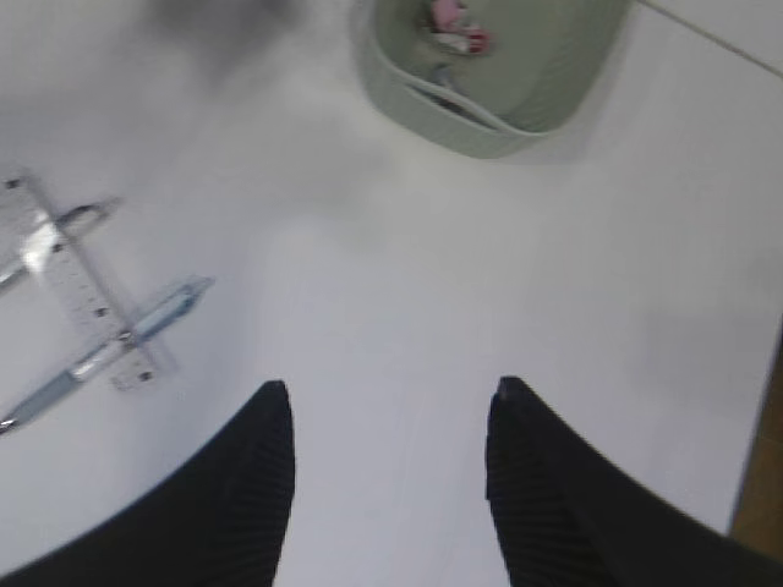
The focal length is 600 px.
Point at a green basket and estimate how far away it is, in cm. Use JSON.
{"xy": [520, 91], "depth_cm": 47.5}
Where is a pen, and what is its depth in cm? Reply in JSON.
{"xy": [180, 302], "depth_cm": 39.3}
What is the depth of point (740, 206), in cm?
50.2
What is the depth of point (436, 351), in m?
0.431
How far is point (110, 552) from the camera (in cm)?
6.6
